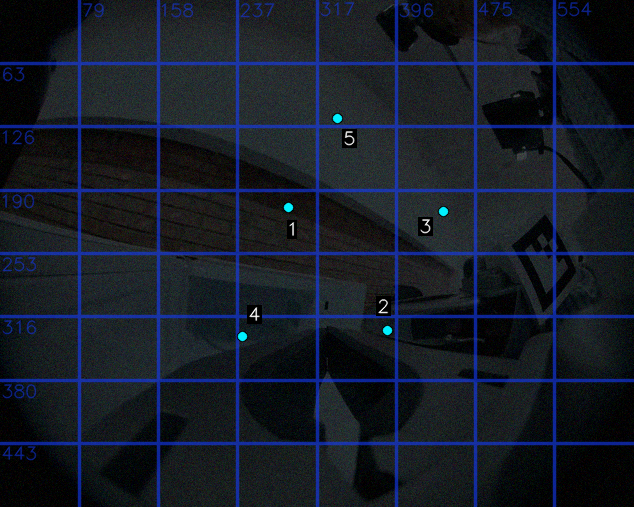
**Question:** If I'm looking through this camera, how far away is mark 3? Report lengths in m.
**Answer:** 1.857 m

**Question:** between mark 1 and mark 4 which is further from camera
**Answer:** Mark 1

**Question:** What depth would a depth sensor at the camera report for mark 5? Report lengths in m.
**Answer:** 0.736 m

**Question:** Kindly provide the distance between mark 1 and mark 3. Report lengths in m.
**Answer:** 2.339 m

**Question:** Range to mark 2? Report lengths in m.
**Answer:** 0.118 m

